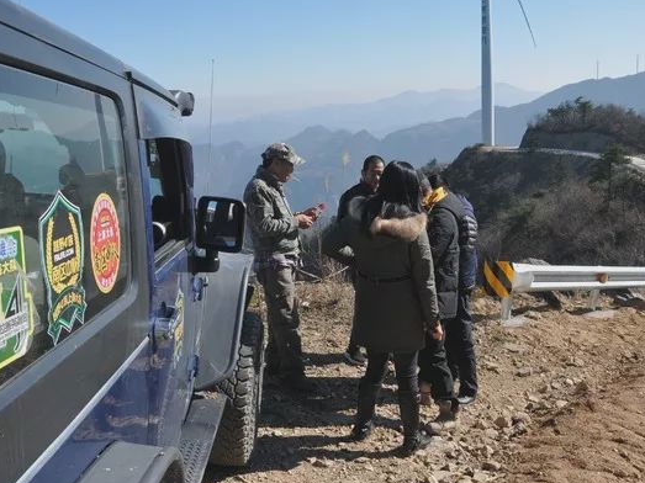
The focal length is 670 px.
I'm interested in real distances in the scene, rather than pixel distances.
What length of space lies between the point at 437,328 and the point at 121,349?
7.81 feet

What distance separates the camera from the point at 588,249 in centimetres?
3872

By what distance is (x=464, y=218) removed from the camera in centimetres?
469

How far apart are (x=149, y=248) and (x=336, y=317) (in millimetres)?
4741

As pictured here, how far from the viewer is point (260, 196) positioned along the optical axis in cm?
448

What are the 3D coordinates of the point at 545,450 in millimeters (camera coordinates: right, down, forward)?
(1404, 1315, 4186)

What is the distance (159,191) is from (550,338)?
193 inches

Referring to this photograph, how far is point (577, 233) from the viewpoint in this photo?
40.8 metres

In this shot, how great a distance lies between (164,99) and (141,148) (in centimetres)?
64

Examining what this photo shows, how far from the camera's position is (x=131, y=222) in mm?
2103

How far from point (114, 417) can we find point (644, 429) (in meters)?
3.85

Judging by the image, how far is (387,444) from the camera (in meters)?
4.29

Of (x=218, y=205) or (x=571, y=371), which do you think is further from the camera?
(x=571, y=371)

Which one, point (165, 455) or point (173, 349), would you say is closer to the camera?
point (165, 455)

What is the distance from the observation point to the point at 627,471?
385cm

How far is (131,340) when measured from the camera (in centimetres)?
202

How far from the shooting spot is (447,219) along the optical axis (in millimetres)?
4404

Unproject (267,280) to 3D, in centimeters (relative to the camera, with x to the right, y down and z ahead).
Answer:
(-38, 27, 462)

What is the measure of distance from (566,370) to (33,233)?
537cm

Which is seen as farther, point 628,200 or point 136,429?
point 628,200

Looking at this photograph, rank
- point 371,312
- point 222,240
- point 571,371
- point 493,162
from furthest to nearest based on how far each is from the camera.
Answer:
point 493,162 > point 571,371 > point 371,312 > point 222,240

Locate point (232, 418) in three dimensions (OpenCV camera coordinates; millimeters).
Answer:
(-471, 929, 3553)

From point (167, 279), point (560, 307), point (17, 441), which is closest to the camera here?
point (17, 441)
